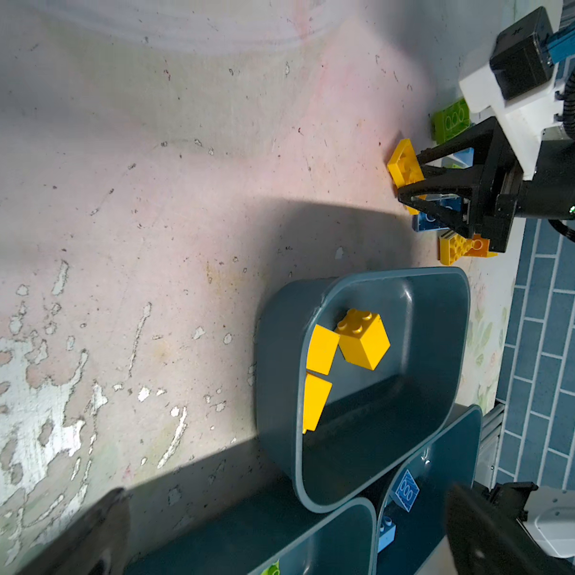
Between the small lime green lego at column 453, row 118 and the yellow lego at column 361, row 328, what's the distance? I need it in cm. Roughly is fine. Number only.
=> 25
open gripper how much for the yellow lego at column 361, row 328? I need it in cm. Roughly is fine. Number only.
=> 5
Need the farther of the blue lego at column 405, row 494 and the yellow lego at column 361, row 328 from the camera.
=> blue lego
